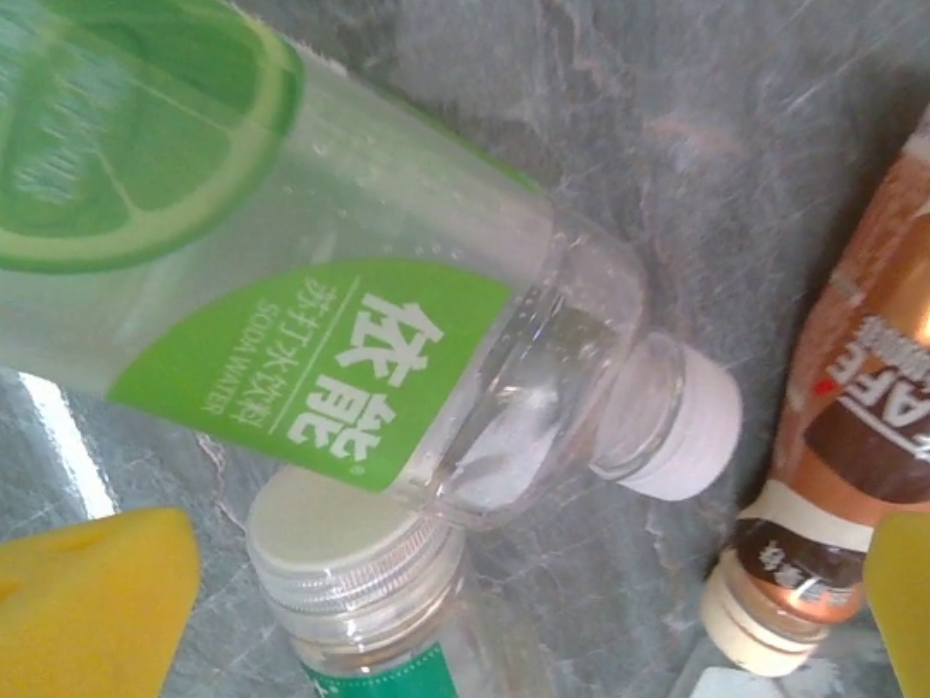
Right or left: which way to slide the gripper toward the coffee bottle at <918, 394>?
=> Right
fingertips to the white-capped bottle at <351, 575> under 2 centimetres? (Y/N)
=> N
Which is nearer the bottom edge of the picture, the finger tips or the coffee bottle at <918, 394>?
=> The finger tips
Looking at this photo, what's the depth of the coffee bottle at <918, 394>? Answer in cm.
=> 13.9 centimetres
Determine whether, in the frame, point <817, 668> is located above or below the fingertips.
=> Below
